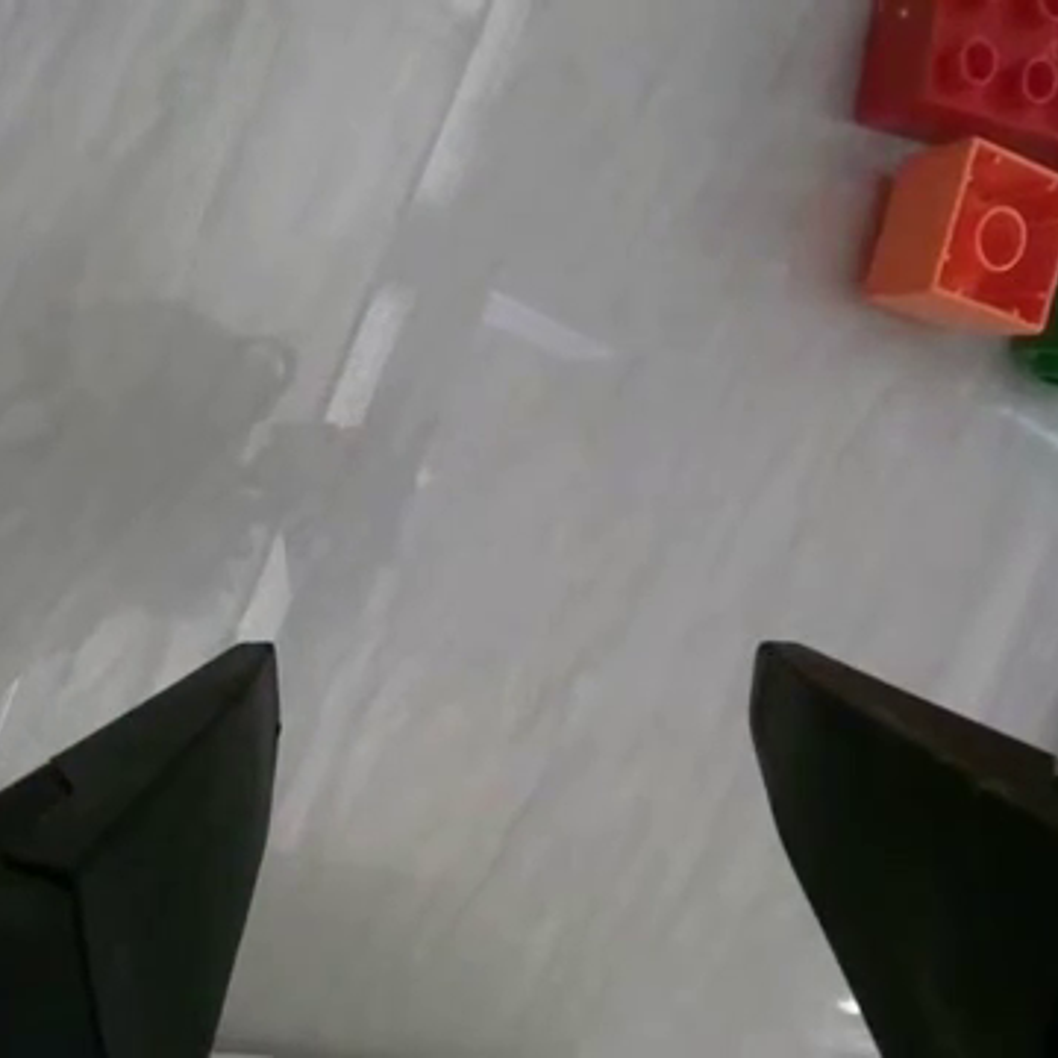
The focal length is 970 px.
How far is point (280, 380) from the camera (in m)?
0.18
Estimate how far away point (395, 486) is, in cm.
19.4
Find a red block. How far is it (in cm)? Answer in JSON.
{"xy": [1038, 74], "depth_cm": 19.9}
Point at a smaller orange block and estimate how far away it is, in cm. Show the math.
Position in the image: (980, 210)
Endpoints: (948, 324), (999, 149)
Apparent size = √((999 − 948)² + (324 − 149)²) = 182 px
True size ≈ 3.6 cm
Depth = focal length × true size / apparent size = 970 × 3.6 / 182 = 19.2 cm
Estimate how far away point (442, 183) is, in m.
0.19
